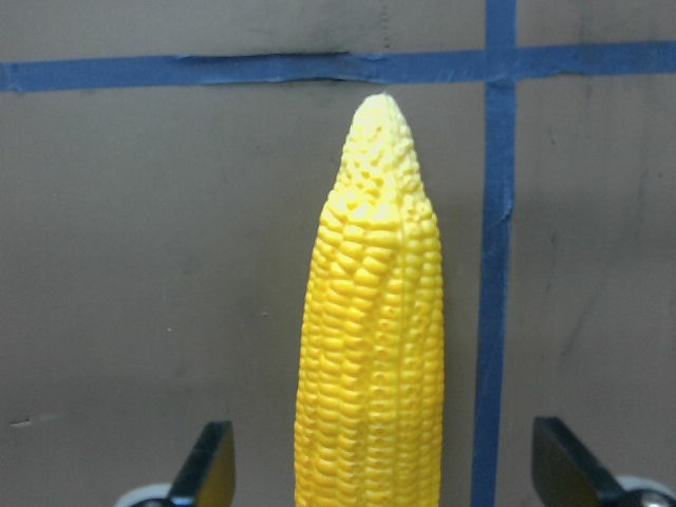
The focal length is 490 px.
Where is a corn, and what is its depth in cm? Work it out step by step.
Location: (370, 400)
Edges: (305, 300), (442, 300)
Apparent size = 442 − 305 = 137 px
Physical size ≈ 4.3 cm
Depth = focal length × physical size ÷ apparent size = 490 × 4.3 ÷ 137 = 15.4 cm
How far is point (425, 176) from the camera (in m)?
0.17
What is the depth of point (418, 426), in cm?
15.0
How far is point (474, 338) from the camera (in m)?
0.19
